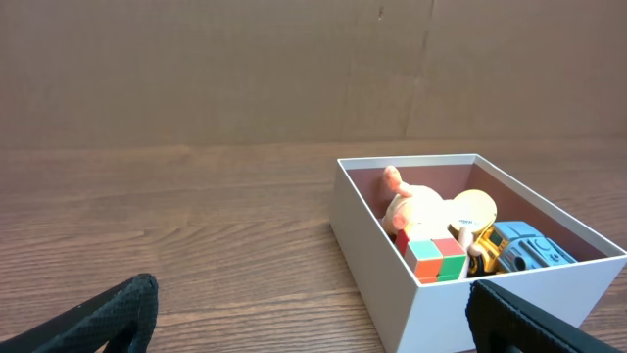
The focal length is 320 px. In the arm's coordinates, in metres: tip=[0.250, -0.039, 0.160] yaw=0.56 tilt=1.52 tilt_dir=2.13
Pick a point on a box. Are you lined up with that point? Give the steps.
Box: pixel (416, 310)
Going straight down, the gripper lands: below the picture
Error right in the picture ~ 0.080 m
Error up in the picture ~ 0.081 m
Picture right, in the arm's axes = (cos(yaw), sin(yaw)) = (cos(0.56), sin(0.56)) = (0.847, 0.531)
Picture up, in the arm's axes = (-sin(yaw), cos(yaw)) = (-0.531, 0.847)
Move = error right * picture right + error up * picture up = 0.080 * (0.847, 0.531) + 0.081 * (-0.531, 0.847) = (0.025, 0.111) m
Target = tip + move = (0.250, -0.039) + (0.025, 0.111) = (0.275, 0.072) m
Distance to move = sqrt(0.025**2 + 0.111**2) = 0.114 m
Lined up (within 0.02 m)? 0.114 >= 0.02, so no
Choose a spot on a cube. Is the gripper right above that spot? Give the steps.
Cube: pixel (423, 258)
Going straight down, the gripper lands: below the picture
Error right in the picture ~ 0.110 m
Error up in the picture ~ 0.152 m
Picture right, in the arm's axes = (cos(yaw), sin(yaw)) = (cos(0.56), sin(0.56)) = (0.847, 0.531)
Picture up, in the arm's axes = (-sin(yaw), cos(yaw)) = (-0.531, 0.847)
Move = error right * picture right + error up * picture up = 0.110 * (0.847, 0.531) + 0.152 * (-0.531, 0.847) = (0.012, 0.187) m
Target = tip + move = (0.250, -0.039) + (0.012, 0.187) = (0.262, 0.148) m
Distance to move = sqrt(0.012**2 + 0.187**2) = 0.187 m
Lined up (within 0.02 m)? 0.187 >= 0.02, so no
